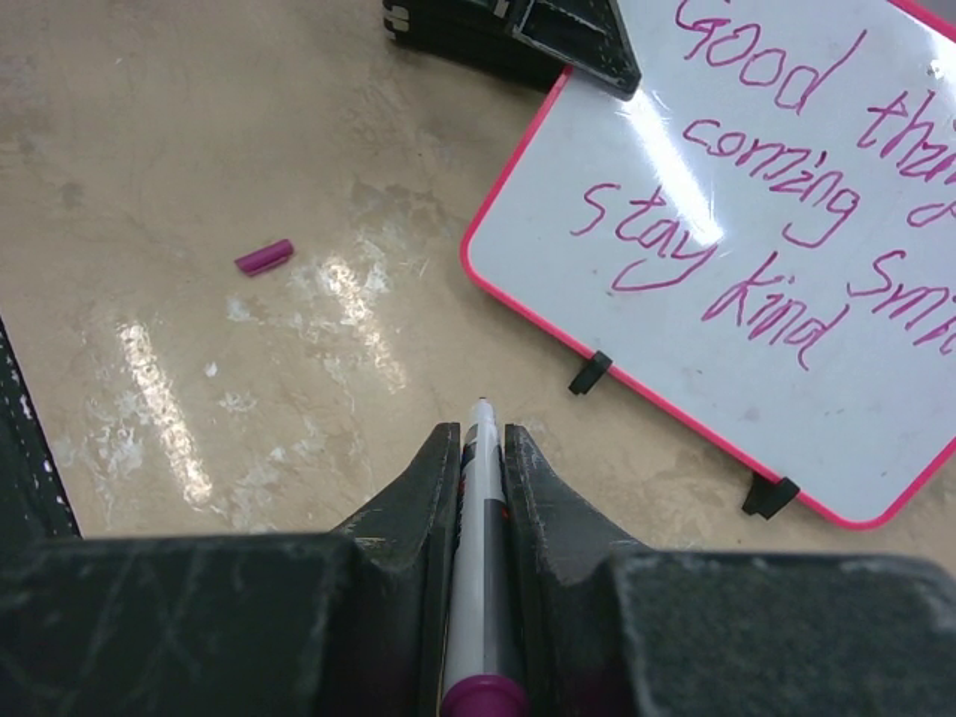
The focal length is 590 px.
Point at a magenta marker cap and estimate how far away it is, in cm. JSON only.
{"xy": [483, 695], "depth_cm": 7.2}
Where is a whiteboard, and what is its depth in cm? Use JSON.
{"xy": [735, 230], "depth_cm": 38.5}
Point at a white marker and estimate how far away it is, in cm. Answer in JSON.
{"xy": [483, 656], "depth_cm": 7.5}
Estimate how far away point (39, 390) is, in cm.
38.4
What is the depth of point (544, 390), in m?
0.431
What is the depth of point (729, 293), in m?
0.390
